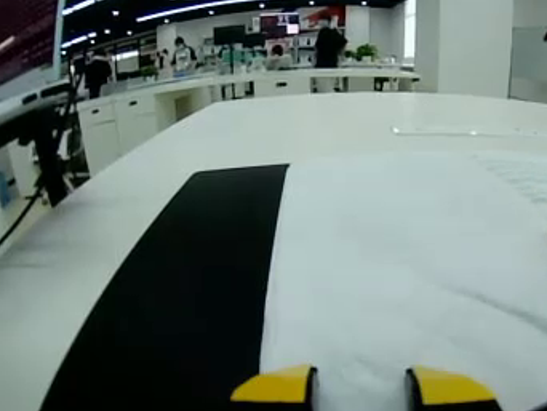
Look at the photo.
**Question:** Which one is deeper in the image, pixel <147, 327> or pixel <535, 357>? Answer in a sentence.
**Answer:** Of the two, pixel <535, 357> and pixel <147, 327>, the farther is pixel <147, 327>.

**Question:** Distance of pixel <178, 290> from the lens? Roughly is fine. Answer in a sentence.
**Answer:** From the viewpoint of this photo, pixel <178, 290> is 7in away.

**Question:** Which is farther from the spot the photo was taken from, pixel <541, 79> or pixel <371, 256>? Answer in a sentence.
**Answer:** Of the pair pixel <541, 79> and pixel <371, 256>, the one farther out is pixel <541, 79>.

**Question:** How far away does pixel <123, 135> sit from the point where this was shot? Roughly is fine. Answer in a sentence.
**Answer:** From the lens, pixel <123, 135> is about 94in away.

